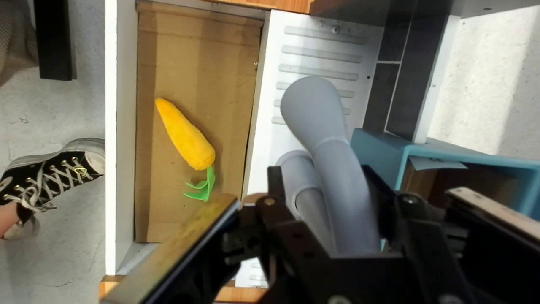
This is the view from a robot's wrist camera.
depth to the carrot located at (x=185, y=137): 38.7cm.
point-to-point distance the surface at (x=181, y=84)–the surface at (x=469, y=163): 32.6cm.
